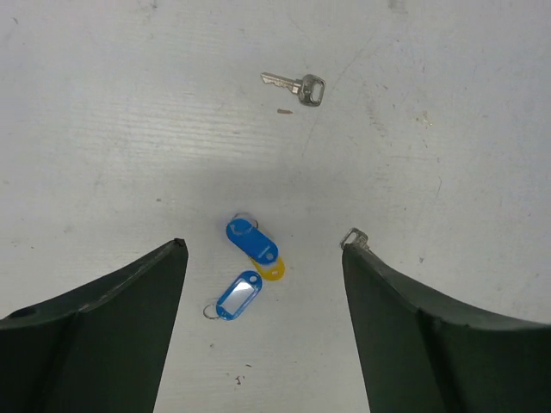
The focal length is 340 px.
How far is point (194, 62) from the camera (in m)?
0.261
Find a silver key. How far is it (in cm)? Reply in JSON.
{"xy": [294, 84], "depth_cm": 27.6}
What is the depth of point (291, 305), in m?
0.300
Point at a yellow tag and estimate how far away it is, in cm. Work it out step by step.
Location: (271, 271)
Opposite edges: (257, 269), (285, 269)
Span in pixels = 285 - 257 = 28 px
Real span ≈ 2.5 cm
Distance = focal length * real span / span in pixels = 340 * 2.5 / 28 = 30.4 cm
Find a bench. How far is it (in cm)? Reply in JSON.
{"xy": [448, 103], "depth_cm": 29.8}
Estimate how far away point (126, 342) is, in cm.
9.3
